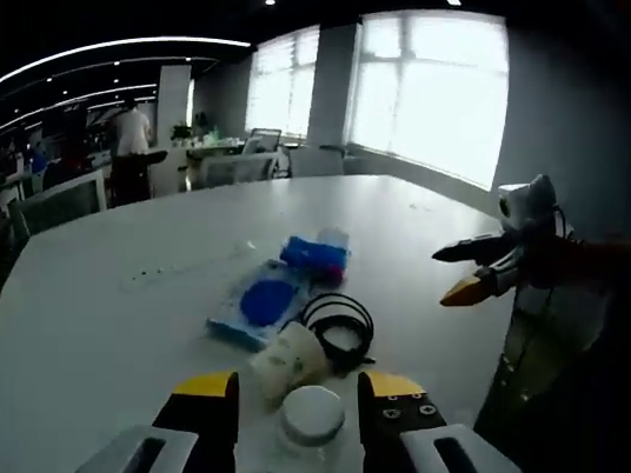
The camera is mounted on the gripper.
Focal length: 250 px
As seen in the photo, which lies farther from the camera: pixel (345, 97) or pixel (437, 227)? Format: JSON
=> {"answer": "pixel (345, 97)"}
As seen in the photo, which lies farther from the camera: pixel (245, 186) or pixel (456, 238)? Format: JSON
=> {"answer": "pixel (245, 186)"}
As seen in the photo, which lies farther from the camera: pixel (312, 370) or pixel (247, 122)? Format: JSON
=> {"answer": "pixel (247, 122)"}
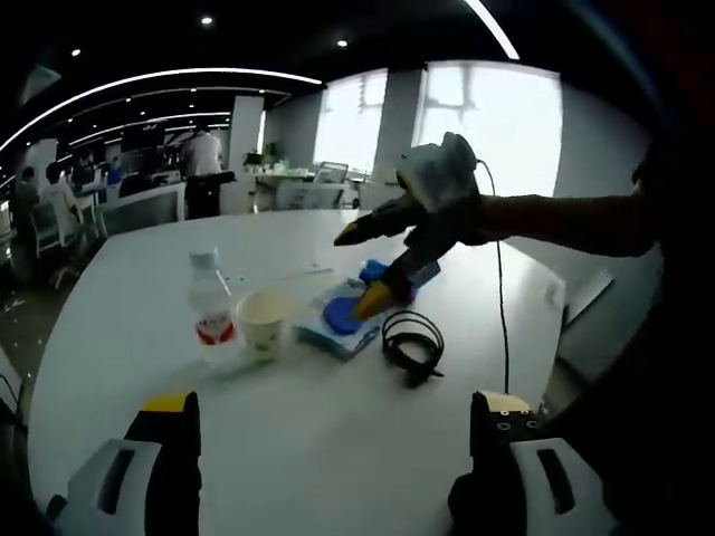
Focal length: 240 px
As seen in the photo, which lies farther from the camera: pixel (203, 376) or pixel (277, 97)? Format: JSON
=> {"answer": "pixel (277, 97)"}
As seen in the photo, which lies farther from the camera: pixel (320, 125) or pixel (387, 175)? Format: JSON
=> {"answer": "pixel (320, 125)"}
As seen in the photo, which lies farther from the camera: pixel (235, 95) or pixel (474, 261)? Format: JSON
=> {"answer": "pixel (235, 95)"}
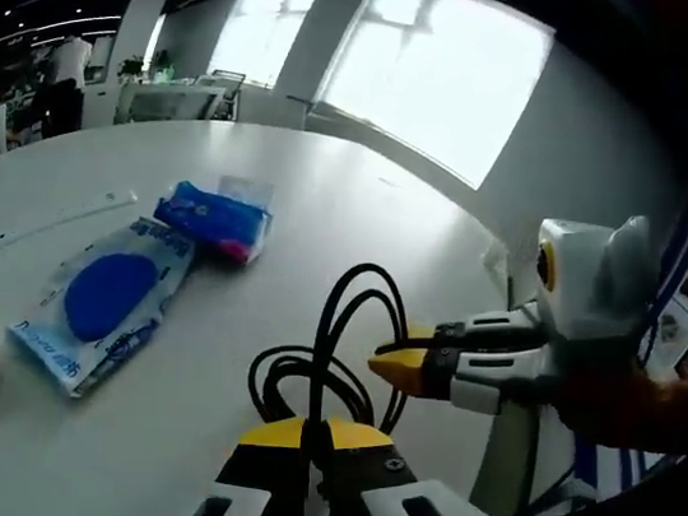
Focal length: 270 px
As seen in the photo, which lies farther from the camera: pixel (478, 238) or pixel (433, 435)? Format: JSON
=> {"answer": "pixel (478, 238)"}
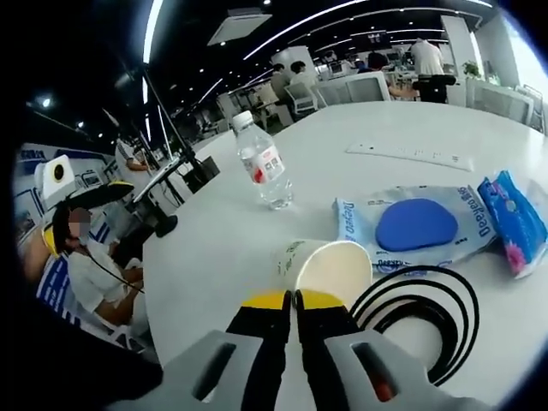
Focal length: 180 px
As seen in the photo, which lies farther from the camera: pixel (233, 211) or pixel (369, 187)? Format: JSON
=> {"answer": "pixel (233, 211)"}
